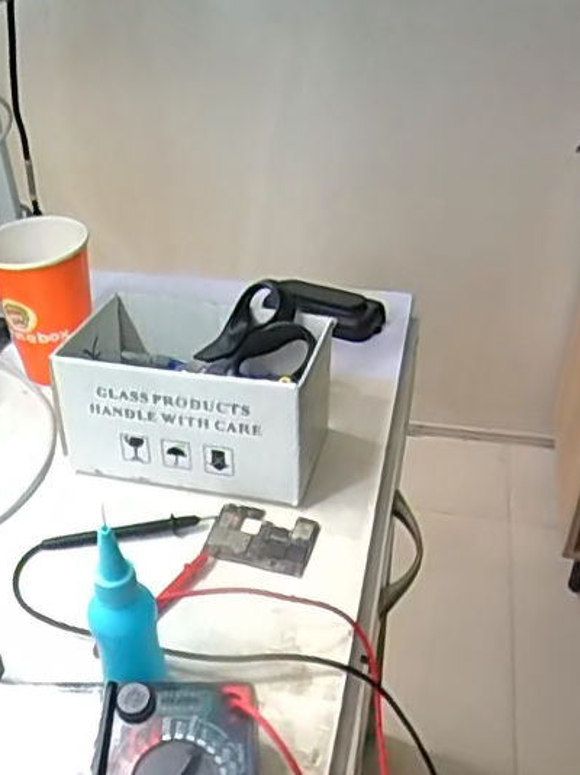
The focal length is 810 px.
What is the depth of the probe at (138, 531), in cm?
54.1
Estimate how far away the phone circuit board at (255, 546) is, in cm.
53.0
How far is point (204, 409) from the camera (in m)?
0.540
